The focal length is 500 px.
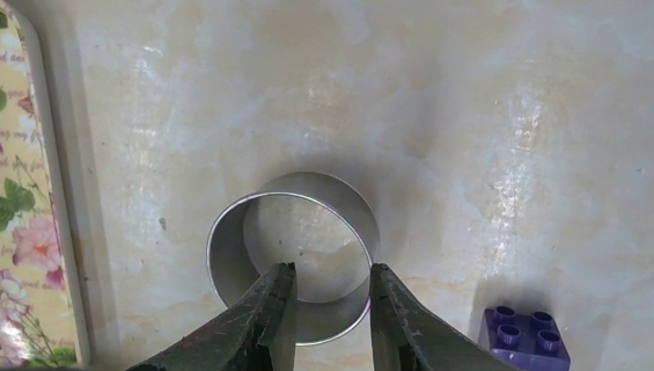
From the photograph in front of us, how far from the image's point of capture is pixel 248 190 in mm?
236

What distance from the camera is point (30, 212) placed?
10.29 inches

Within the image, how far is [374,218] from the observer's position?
0.742ft

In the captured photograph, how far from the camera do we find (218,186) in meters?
0.238

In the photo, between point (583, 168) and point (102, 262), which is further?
point (102, 262)

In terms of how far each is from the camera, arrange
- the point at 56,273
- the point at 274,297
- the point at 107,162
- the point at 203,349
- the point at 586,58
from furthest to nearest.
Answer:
the point at 56,273
the point at 107,162
the point at 586,58
the point at 274,297
the point at 203,349

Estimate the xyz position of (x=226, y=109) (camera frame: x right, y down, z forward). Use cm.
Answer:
(-4.5, -3.4, 22.8)

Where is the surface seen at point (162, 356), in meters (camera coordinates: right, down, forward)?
(-0.027, 0.028, 0.081)

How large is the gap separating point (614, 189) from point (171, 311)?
219 mm

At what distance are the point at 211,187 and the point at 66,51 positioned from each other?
0.091 meters

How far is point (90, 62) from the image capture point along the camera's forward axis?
0.236 meters

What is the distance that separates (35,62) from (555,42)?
22.2 cm

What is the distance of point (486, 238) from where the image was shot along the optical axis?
0.217 meters

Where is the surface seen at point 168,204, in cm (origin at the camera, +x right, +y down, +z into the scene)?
(-7.7, 1.0, 24.7)

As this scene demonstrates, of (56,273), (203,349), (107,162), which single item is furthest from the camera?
(56,273)

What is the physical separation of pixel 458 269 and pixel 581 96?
0.088 m

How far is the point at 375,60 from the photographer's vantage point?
0.208 meters

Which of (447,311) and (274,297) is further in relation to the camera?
(447,311)

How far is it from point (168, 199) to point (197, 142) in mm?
34

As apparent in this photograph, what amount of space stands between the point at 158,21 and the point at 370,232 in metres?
0.131

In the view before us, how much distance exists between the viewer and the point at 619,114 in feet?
0.633

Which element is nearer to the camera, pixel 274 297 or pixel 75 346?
pixel 274 297

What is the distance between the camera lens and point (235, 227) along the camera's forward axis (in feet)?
0.752
